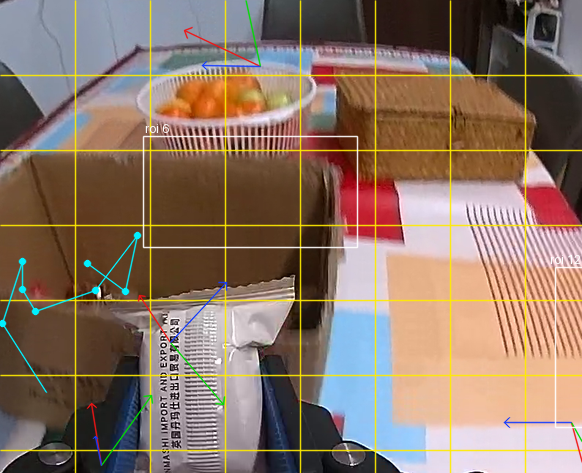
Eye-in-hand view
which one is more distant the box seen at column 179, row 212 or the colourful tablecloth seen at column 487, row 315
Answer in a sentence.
My answer is the colourful tablecloth.
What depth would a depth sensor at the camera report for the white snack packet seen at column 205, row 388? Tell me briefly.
Roughly 9.3 centimeters.
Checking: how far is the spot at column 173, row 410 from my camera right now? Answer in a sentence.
Its depth is about 9.1 centimeters.
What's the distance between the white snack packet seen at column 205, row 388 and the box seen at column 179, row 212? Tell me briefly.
roughly 22.9 centimeters
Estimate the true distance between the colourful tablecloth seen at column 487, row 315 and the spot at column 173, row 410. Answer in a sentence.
It comes to 35.0 centimeters.
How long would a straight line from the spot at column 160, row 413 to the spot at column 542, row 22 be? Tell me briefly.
219.8 centimeters or so.
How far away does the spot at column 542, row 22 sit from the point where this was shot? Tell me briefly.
Around 164.2 centimeters.
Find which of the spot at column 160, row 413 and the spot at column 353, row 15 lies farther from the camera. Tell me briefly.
The spot at column 353, row 15, I'd say.
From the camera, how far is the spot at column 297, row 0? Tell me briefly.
Estimated at 151.7 centimeters.
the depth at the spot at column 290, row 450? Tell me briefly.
Approximately 8.0 centimeters.
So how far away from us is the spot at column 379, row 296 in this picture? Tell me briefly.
Close to 39.3 centimeters.
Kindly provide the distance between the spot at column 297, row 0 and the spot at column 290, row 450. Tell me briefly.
~170.2 centimeters
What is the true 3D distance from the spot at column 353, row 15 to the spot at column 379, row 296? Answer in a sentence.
It comes to 141.9 centimeters.
